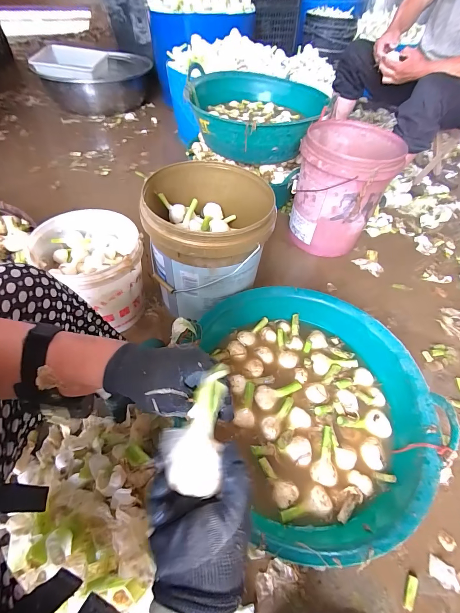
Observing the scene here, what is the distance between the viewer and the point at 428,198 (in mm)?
1328

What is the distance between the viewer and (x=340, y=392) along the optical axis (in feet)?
2.285

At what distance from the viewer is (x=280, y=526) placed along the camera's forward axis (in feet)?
1.736

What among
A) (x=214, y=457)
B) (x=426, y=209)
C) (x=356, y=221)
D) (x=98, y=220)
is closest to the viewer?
(x=214, y=457)

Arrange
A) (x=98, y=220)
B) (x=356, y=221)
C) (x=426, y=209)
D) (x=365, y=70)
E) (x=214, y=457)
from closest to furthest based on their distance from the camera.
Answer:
(x=214, y=457) < (x=98, y=220) < (x=356, y=221) < (x=365, y=70) < (x=426, y=209)

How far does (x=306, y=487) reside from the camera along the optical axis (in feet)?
1.888

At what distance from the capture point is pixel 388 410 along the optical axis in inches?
26.69

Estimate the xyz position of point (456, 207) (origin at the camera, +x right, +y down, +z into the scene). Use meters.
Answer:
(0.988, -0.434, 1.318)

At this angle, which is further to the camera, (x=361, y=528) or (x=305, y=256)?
(x=305, y=256)

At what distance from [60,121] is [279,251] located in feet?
4.753

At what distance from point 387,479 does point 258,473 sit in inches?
9.88

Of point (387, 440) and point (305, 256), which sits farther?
point (305, 256)

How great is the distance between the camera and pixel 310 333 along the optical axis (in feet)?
2.588

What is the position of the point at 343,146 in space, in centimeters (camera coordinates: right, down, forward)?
(38.4, -54.1, 102.1)

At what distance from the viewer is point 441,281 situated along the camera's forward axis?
1.068m

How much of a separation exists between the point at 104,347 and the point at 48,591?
24.9 cm

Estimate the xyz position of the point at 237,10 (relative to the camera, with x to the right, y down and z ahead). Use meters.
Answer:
(0.036, -1.336, 1.361)

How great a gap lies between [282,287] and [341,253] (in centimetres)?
44.0

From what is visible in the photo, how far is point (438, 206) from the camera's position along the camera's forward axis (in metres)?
1.303

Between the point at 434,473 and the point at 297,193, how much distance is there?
2.765ft

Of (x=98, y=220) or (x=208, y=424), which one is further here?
(x=98, y=220)

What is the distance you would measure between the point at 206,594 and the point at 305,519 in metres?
0.416

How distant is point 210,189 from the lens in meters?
0.804
